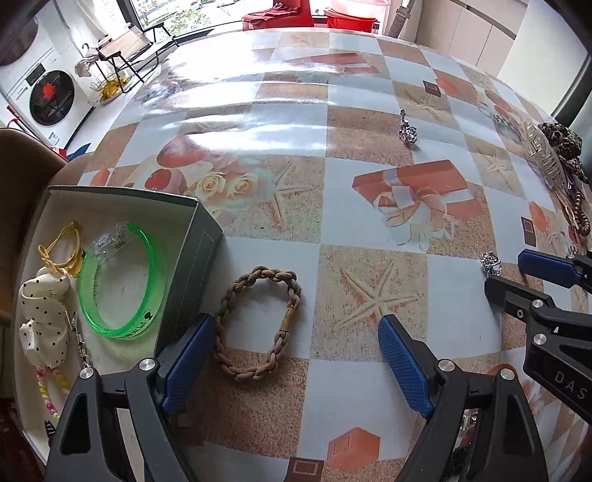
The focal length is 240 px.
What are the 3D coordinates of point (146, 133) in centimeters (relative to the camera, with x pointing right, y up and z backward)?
(-15.1, 11.1, -18.6)

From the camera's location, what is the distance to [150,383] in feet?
0.19

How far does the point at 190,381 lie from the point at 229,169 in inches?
5.31

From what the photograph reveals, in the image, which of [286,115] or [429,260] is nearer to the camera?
[429,260]

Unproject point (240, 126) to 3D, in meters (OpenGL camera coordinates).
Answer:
(-0.045, 0.094, -0.175)

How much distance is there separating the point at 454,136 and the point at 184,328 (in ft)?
0.84

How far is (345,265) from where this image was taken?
12.9 cm

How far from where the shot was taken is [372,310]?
4.68 inches

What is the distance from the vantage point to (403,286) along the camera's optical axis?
123 mm

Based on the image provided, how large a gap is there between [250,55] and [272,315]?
29.1cm

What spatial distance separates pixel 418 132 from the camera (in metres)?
0.17

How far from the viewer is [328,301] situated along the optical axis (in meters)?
0.12

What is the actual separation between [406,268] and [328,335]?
0.06m

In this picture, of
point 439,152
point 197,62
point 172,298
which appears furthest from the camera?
point 197,62

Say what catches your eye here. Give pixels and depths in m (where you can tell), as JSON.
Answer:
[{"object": "grey-green box", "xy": [201, 259], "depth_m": 0.118}, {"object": "tablecloth", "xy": [286, 236], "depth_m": 0.137}, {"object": "yellow cord", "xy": [62, 251]}, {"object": "translucent neon-green bangle", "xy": [121, 282]}, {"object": "braided tan rope bracelet", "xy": [257, 324]}, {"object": "white black-dotted scrunchie", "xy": [45, 320]}]

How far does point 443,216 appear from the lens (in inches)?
5.40

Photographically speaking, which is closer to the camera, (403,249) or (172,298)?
(172,298)

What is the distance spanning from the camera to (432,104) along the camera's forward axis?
181 millimetres
